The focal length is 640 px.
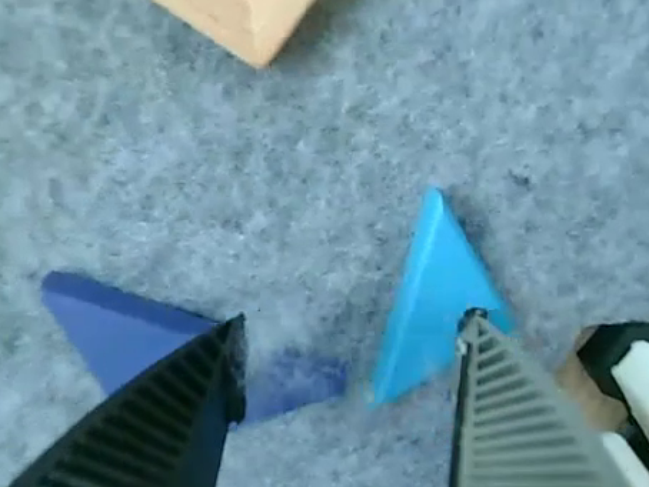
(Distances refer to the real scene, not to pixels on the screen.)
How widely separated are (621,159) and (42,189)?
0.372ft

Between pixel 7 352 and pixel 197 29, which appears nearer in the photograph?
pixel 197 29

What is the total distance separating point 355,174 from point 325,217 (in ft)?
0.035

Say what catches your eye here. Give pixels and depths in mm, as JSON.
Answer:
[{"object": "light blue triangle", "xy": [435, 286], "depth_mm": 134}]

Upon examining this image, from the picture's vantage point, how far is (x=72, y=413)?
0.145 metres

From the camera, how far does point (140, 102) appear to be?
0.116 meters

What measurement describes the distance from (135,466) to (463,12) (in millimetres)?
92

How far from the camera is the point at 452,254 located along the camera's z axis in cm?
13.1

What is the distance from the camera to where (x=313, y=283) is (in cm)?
13.7

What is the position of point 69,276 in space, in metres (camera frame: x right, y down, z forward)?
(-0.052, 0.007, 0.130)

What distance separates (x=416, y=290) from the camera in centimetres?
13.4

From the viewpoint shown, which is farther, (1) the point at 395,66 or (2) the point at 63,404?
(2) the point at 63,404

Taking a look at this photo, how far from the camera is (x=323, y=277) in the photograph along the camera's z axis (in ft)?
0.448

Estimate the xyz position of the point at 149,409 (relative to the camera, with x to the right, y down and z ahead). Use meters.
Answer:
(-0.027, 0.025, 0.098)

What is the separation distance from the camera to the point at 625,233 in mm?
139

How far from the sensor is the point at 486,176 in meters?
0.130

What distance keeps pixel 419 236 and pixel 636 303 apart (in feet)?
0.176
